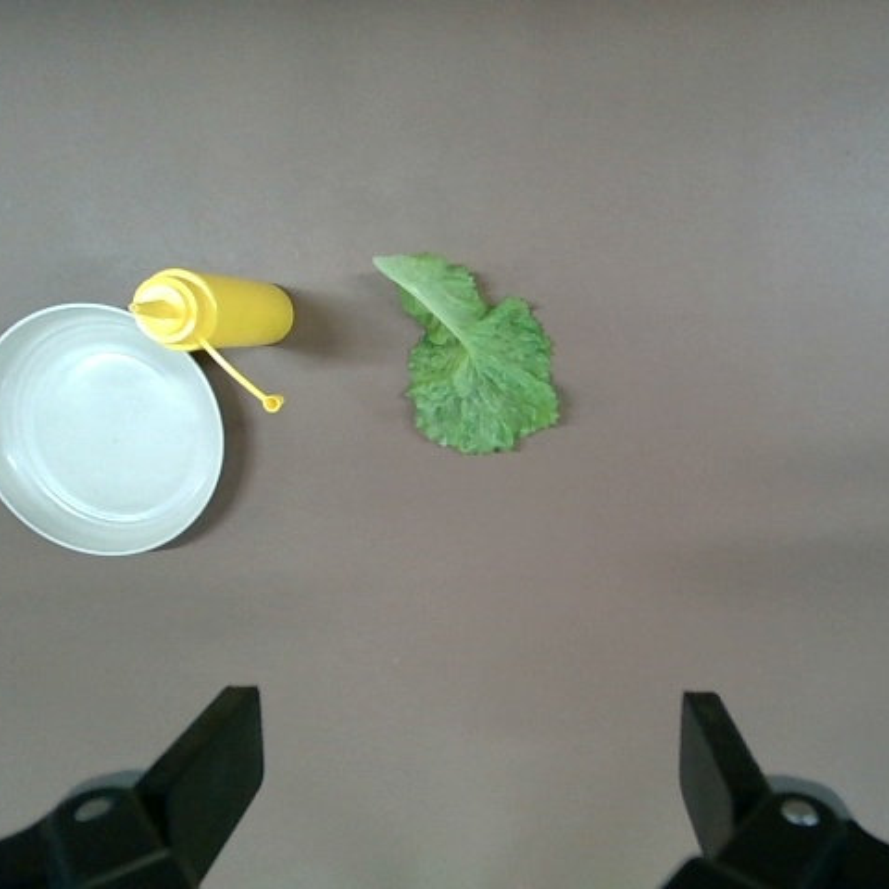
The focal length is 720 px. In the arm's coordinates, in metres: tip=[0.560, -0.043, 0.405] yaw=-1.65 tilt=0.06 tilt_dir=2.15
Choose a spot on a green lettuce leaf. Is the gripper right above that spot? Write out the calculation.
Green lettuce leaf: pixel (480, 389)
Going straight down, the gripper lands at: (530, 445)
Offset right in the image ≈ -0.037 m
Offset up in the image ≈ 0.045 m
Image right, in the arm's axes = (cos(yaw), sin(yaw)) = (cos(-1.65), sin(-1.65)) = (-0.079, -0.997)
Image up, in the arm's axes = (-sin(yaw), cos(yaw)) = (0.997, -0.079)
Move = offset right × image right + offset up × image up = -0.037 × (-0.079, -0.997) + 0.045 × (0.997, -0.079) = (0.048, 0.033) m
New position = tip + move = (0.560, -0.043) + (0.048, 0.033) = (0.608, -0.010) m
Distance to move = √(0.048² + 0.033²) = 0.058 m
Lined up (within 0.02 m)? 0.058 ≥ 0.02, so no
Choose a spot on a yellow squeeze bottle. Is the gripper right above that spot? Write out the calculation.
Yellow squeeze bottle: pixel (189, 310)
Going straight down, the gripper lands at: (530, 445)
Offset right in the image ≈ -0.191 m
Offset up in the image ≈ 0.102 m
Image right, in the arm's axes = (cos(yaw), sin(yaw)) = (cos(-1.65), sin(-1.65)) = (-0.079, -0.997)
Image up, in the arm's axes = (-sin(yaw), cos(yaw)) = (0.997, -0.079)
Move = offset right × image right + offset up × image up = -0.191 × (-0.079, -0.997) + 0.102 × (0.997, -0.079) = (0.117, 0.182) m
New position = tip + move = (0.560, -0.043) + (0.117, 0.182) = (0.677, 0.139) m
Distance to move = √(0.117² + 0.182²) = 0.216 m
Lined up (within 0.02 m)? 0.216 ≥ 0.02, so no
